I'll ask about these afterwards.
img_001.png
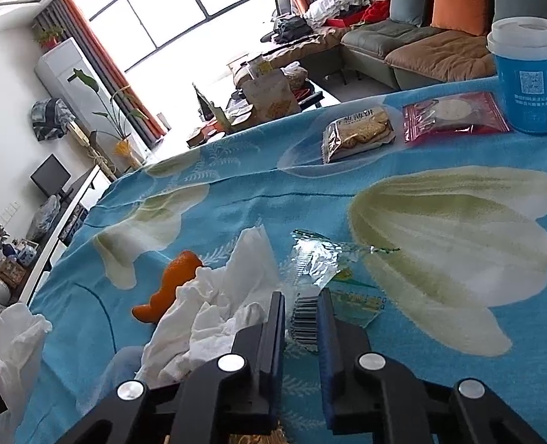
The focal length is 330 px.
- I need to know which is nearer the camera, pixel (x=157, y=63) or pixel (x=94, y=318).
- Pixel (x=94, y=318).
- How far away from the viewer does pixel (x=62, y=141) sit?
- 108.7 inches.
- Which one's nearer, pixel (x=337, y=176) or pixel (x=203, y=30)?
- Pixel (x=337, y=176).
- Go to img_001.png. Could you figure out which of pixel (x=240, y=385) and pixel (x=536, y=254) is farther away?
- Pixel (x=536, y=254).
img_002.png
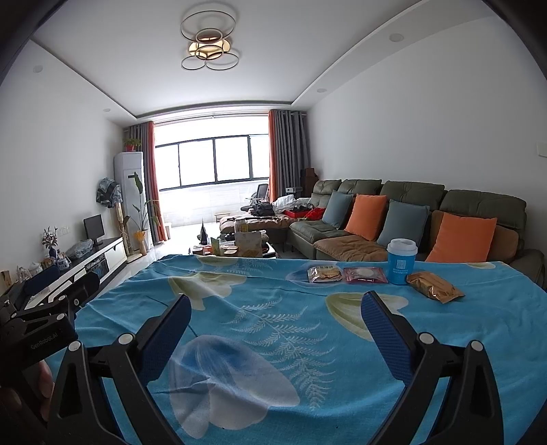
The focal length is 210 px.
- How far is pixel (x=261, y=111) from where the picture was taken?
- 138.0 inches.
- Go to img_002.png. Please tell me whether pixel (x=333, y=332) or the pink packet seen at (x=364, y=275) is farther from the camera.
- The pink packet seen at (x=364, y=275).
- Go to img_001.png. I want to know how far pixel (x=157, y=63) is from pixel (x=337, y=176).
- 197.4 inches.
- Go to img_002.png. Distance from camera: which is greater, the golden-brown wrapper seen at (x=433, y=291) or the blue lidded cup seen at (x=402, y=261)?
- The blue lidded cup.
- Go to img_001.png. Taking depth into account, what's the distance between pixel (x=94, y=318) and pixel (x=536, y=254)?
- 12.9 inches.
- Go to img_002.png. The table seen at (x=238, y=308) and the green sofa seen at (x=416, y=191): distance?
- 65.5 inches.
